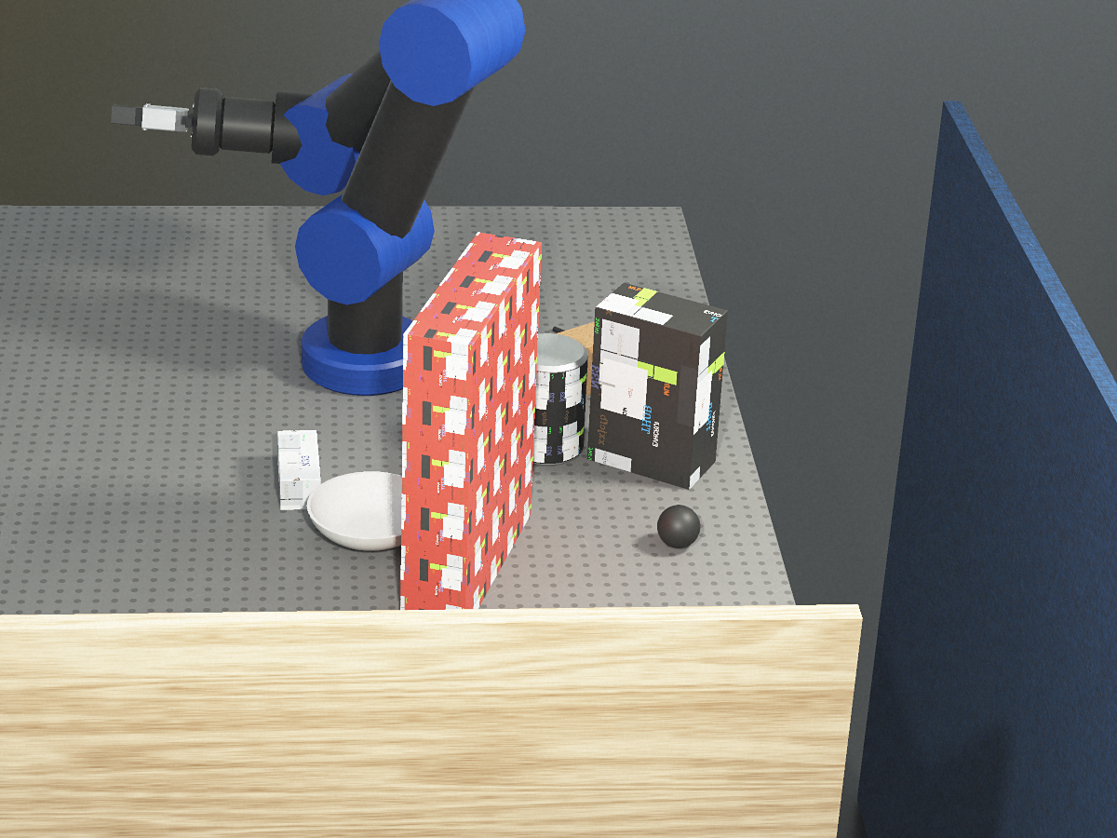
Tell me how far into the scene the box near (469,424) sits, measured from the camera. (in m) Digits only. 2.12
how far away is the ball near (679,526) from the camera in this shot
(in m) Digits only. 2.33
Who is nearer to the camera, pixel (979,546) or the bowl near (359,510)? bowl near (359,510)
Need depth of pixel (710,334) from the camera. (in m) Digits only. 2.38
